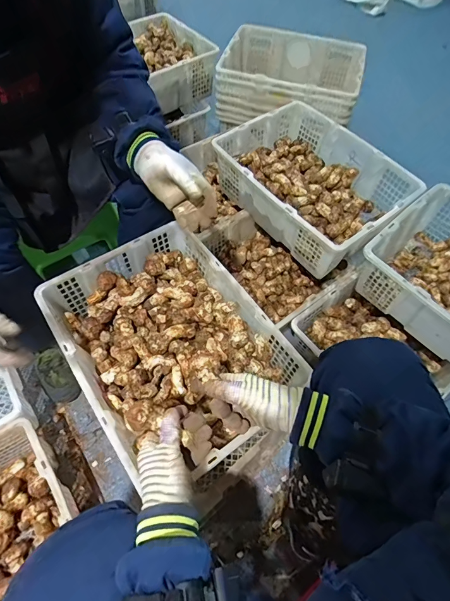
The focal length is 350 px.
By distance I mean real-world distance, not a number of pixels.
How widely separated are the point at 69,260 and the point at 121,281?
491 mm

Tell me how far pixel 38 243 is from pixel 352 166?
88.9 centimetres

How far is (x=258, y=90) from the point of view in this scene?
47.48 inches

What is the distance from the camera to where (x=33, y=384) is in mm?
942

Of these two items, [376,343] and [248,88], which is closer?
[376,343]

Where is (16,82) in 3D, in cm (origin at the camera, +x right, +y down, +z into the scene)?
(-32.9, -34.3, 55.3)

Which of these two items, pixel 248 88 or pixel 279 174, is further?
pixel 248 88

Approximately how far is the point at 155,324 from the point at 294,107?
815mm

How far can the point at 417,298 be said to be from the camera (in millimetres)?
765

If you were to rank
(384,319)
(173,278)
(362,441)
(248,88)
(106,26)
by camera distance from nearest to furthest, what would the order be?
(362,441) → (106,26) → (173,278) → (384,319) → (248,88)

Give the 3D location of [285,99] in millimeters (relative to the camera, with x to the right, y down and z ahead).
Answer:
(205, -684, 1191)

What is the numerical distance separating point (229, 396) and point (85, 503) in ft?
1.905

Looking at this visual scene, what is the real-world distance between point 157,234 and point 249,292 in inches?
12.05

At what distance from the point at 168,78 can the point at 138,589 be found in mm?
1370

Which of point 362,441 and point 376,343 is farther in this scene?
point 376,343

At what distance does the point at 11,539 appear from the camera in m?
0.748

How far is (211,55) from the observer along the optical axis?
1.260 metres

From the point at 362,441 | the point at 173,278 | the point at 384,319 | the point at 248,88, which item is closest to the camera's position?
the point at 362,441

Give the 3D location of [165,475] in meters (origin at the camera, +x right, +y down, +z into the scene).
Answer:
(-0.070, 0.207, 0.416)

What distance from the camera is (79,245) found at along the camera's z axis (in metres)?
1.093

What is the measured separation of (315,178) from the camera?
3.343ft

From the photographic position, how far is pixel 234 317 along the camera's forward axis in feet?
2.341
